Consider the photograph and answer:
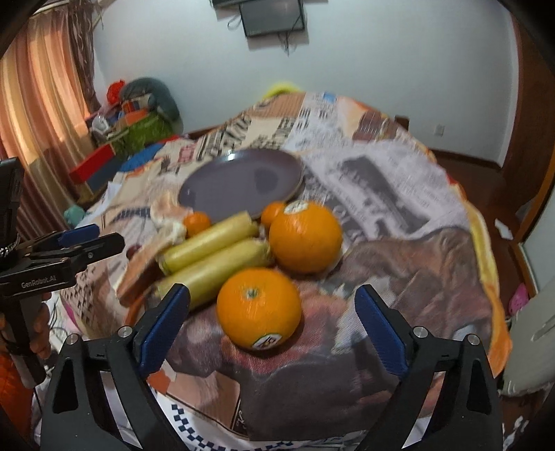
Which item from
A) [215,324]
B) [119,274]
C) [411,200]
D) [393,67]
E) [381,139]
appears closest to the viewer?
[215,324]

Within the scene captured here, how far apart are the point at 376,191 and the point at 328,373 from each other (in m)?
0.240

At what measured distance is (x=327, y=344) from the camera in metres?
0.139

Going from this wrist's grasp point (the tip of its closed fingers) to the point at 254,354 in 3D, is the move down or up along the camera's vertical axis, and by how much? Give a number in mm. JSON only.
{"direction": "down", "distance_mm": 56}

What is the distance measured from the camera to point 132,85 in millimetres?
1159

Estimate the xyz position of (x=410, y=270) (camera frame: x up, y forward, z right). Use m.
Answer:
(-0.042, 0.188, 0.145)

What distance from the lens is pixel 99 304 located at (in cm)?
19.6

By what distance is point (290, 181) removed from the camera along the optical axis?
0.979 ft

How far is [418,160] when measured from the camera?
0.327 metres

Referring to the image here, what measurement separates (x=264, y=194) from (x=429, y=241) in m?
0.227

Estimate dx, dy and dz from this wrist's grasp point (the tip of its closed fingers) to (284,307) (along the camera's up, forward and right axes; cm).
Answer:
(-1.4, 0.4, 0.8)

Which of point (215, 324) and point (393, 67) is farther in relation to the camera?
point (393, 67)

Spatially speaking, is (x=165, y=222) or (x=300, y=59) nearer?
(x=165, y=222)

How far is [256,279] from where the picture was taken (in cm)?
14.7

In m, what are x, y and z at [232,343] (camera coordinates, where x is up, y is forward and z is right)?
(-0.088, 0.150, -0.030)

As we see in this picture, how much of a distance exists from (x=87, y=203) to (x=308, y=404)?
4.174ft

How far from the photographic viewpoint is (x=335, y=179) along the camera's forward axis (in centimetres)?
30.2

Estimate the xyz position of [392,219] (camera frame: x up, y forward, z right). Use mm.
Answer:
(14, 236, 150)

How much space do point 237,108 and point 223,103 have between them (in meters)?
0.121

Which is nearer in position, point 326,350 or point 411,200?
point 326,350

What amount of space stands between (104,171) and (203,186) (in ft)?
3.281

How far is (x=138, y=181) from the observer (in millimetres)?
442

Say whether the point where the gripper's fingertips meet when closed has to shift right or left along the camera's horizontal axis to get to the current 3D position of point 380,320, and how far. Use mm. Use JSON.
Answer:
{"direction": "right", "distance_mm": 46}

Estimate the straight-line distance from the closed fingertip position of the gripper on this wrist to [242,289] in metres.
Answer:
0.024

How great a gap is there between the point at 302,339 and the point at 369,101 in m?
1.610

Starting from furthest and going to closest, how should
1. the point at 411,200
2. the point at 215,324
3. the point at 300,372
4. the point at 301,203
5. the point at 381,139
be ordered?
the point at 381,139
the point at 411,200
the point at 301,203
the point at 215,324
the point at 300,372

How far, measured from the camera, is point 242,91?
1330 millimetres
